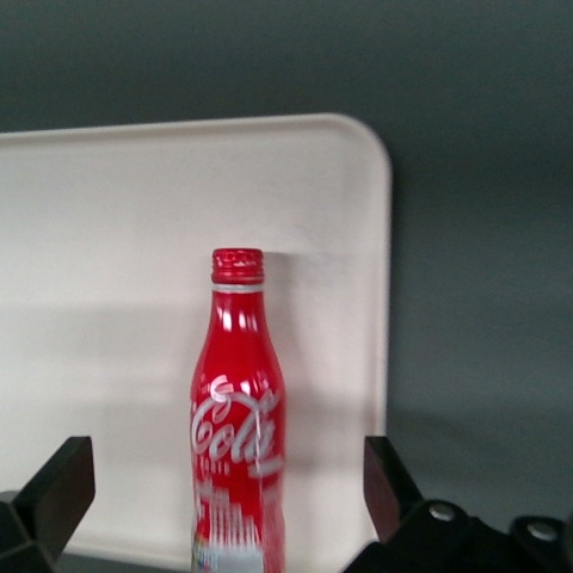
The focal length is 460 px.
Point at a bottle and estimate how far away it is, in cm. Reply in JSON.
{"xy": [238, 417], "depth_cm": 24.0}
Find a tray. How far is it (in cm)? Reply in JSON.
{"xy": [45, 300], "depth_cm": 32.0}
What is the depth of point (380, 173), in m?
0.27
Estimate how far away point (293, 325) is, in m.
0.29
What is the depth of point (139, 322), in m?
0.31
